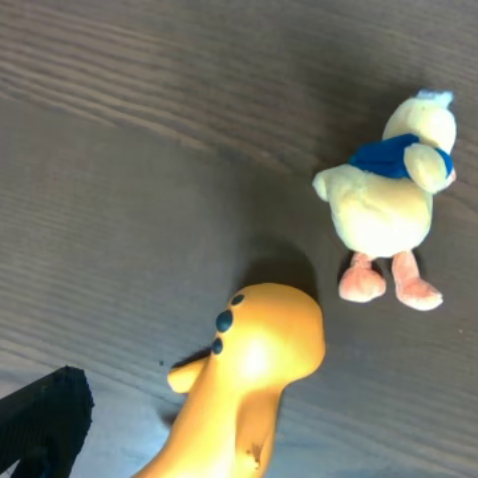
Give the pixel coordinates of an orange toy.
<246, 387>
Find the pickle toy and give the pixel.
not found
